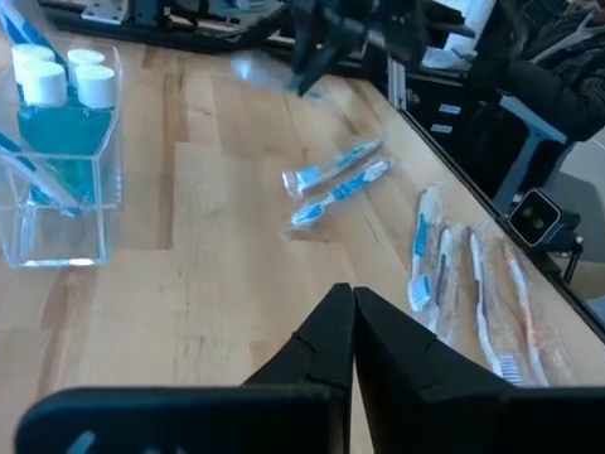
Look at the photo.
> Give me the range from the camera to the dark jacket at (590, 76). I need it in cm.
116.7
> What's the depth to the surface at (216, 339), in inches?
9.3
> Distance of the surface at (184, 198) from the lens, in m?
0.337
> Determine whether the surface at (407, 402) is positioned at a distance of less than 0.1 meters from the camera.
yes
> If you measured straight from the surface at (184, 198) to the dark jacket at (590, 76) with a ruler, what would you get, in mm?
1325
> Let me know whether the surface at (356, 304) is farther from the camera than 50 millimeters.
yes
